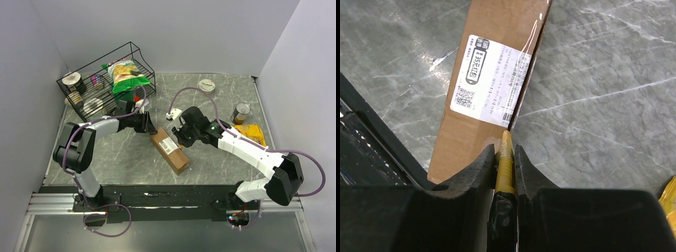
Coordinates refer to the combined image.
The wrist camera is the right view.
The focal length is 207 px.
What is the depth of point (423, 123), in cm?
29.1
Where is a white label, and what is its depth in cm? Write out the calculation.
Position in the image: (489, 78)
Edge pixels: (476, 119), (501, 43)
Span in the image = √((501 − 476)² + (119 − 43)²) = 80 px
Real span ≈ 7.6 cm
Distance = focal length × real span ÷ span in the image = 207 × 7.6 ÷ 80 = 19.7 cm
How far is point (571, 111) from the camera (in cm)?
28.4
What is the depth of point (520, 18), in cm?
18.9
